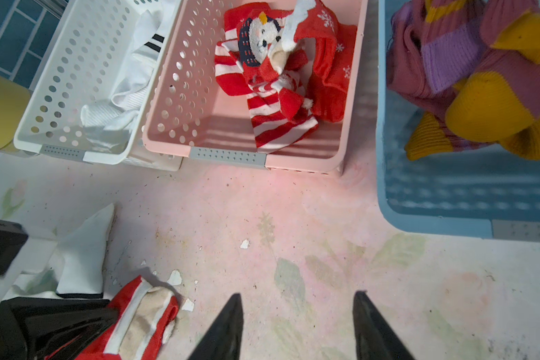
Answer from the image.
The depth of the pink basket at [173, 82] is 11 inches.
To center the pink basket at [173, 82] on the tool axis, the gripper moves 5 inches left and 2 inches up.
